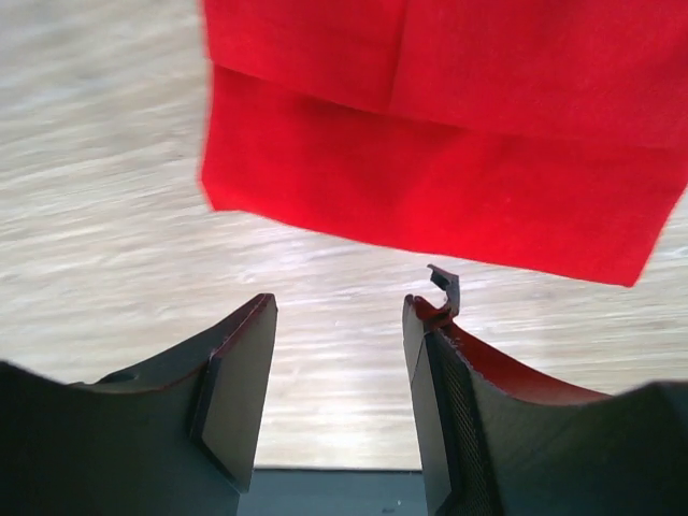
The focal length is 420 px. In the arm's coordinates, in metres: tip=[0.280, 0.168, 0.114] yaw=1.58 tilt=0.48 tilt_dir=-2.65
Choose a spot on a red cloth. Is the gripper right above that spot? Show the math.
Red cloth: pixel (500, 131)
Spot straight below the gripper: (376, 225)
Offset right in the picture ~ 0.052 m
Offset up in the picture ~ 0.053 m
Picture right, in the arm's axes = (cos(yaw), sin(yaw)) = (cos(1.58), sin(1.58)) = (-0.009, 1.000)
Picture up, in the arm's axes = (-sin(yaw), cos(yaw)) = (-1.000, -0.009)
Move = offset right * picture right + offset up * picture up = 0.052 * (-0.009, 1.000) + 0.053 * (-1.000, -0.009) = (-0.053, 0.052) m
New position = tip + move = (0.280, 0.168) + (-0.053, 0.052) = (0.227, 0.220) m
Length of the move = sqrt((-0.053)**2 + 0.052**2) = 0.074 m
Lined up (within 0.02 m)? 0.074 >= 0.02, so no
